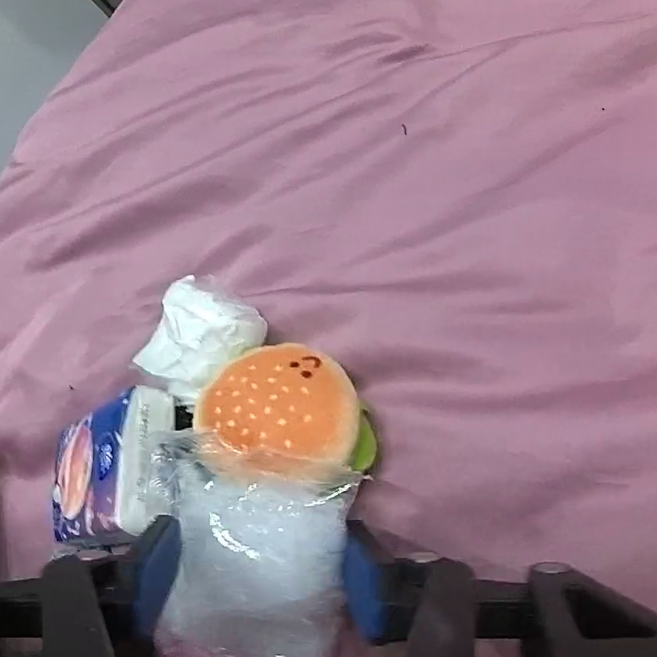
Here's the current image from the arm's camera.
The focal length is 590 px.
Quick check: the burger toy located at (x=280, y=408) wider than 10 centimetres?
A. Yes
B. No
B. No
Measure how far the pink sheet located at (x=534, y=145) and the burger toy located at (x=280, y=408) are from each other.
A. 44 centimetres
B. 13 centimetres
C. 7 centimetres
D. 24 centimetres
B. 13 centimetres
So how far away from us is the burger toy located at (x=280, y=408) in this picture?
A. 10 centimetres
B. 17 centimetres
B. 17 centimetres
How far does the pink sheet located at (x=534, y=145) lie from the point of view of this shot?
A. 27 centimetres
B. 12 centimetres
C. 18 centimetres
C. 18 centimetres
